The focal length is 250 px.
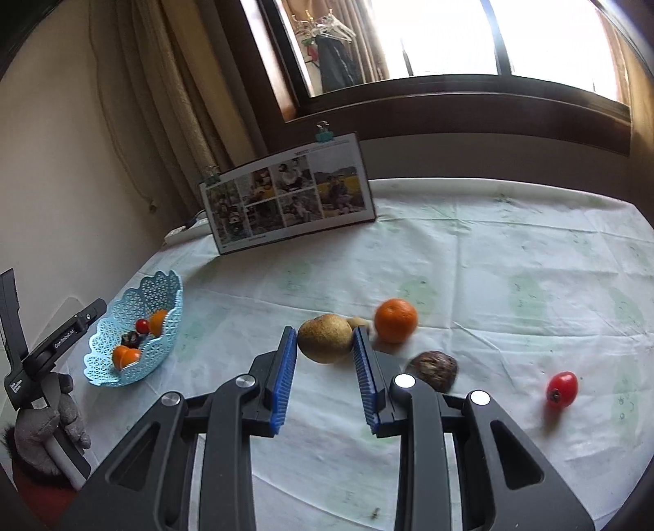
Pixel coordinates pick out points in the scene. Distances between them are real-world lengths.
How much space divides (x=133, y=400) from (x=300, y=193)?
392 mm

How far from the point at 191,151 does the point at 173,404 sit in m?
0.94

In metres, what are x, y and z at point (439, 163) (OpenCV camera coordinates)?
(0.318, -0.294, 0.603)

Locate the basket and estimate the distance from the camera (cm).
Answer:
(135, 327), 32.6 cm

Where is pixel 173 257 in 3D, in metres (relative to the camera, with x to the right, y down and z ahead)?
(-0.362, -0.029, 0.525)

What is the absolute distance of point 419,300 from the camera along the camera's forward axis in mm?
235

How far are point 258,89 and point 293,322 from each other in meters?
0.80

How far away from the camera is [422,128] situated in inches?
22.61

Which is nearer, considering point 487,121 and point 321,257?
point 321,257

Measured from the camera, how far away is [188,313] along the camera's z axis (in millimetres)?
330

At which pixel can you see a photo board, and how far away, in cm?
[286, 195], 38.7 cm

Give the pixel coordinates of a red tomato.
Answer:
[562, 388]

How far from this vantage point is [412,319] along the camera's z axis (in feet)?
0.64

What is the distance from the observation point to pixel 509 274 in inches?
8.55

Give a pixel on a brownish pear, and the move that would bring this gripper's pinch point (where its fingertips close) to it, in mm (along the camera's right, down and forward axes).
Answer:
[322, 341], offset (-2, -3, -17)

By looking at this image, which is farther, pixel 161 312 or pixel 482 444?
pixel 161 312

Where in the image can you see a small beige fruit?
(359,322)

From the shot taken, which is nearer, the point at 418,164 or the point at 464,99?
the point at 464,99

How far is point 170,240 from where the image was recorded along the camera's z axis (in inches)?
23.19

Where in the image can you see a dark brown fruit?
[433, 369]

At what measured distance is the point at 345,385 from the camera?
0.619ft

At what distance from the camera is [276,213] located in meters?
0.40

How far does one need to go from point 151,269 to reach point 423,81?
92.7 cm
